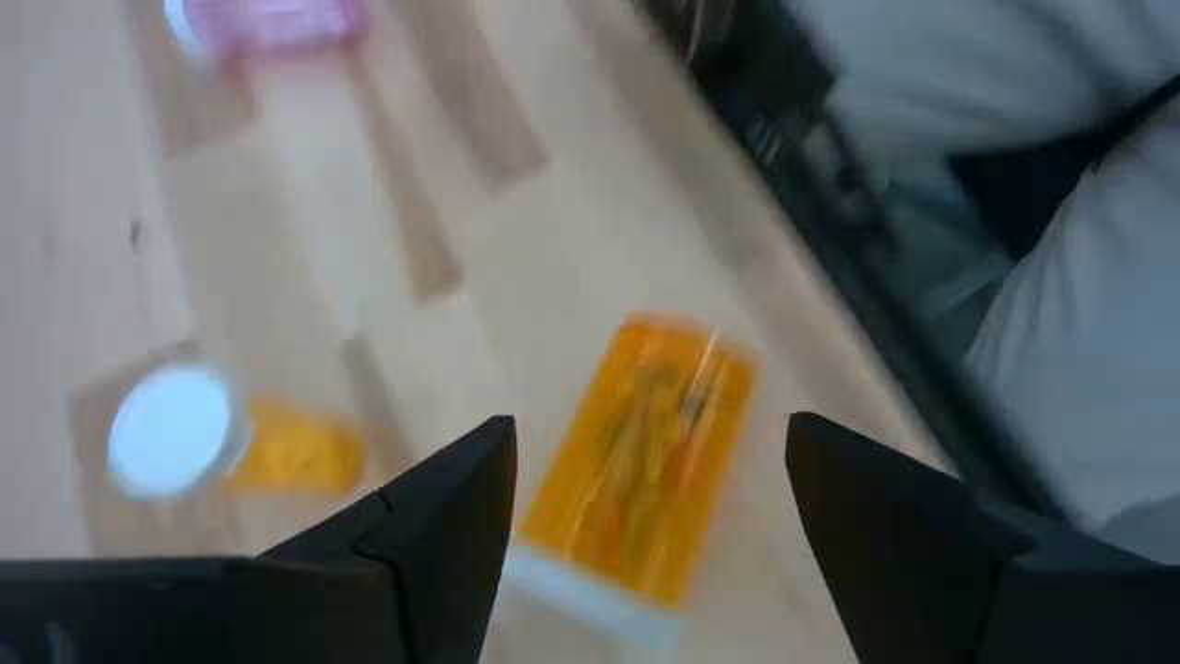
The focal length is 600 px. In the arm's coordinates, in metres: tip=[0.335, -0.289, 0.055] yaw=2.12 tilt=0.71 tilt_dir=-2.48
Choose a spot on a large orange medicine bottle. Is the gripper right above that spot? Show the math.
Large orange medicine bottle: pixel (637, 460)
Going straight down, the gripper lands at: (654, 480)
Offset right in the picture ≈ -0.004 m
Offset up in the picture ≈ 0.006 m
Picture right, in the arm's axes = (cos(yaw), sin(yaw)) = (cos(2.12), sin(2.12)) = (-0.522, 0.853)
Picture up, in the arm's axes = (-sin(yaw), cos(yaw)) = (-0.853, -0.522)
Move = offset right × picture right + offset up × picture up = -0.004 × (-0.522, 0.853) + 0.006 × (-0.853, -0.522) = (-0.003, -0.007) m
New position = tip + move = (0.335, -0.289) + (-0.003, -0.007) = (0.332, -0.296) m
Length of the move = √((-0.003)² + (-0.007)²) = 0.008 m
Lined up (within 0.02 m)? 0.008 < 0.02, so yes
